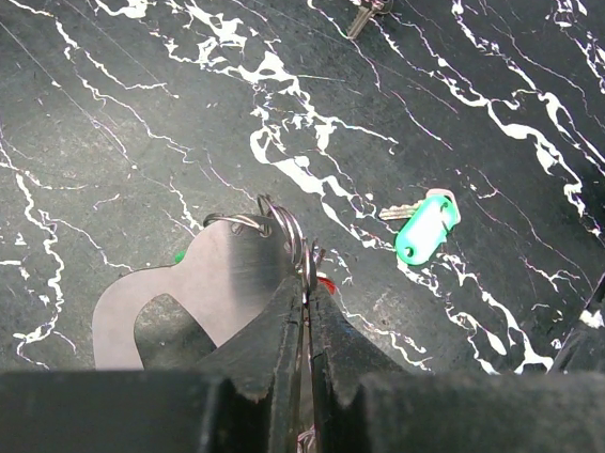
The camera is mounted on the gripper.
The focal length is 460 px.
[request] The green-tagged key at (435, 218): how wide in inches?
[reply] Roughly 1.0 inches
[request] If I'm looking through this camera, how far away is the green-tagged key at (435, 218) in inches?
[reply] Roughly 10.6 inches
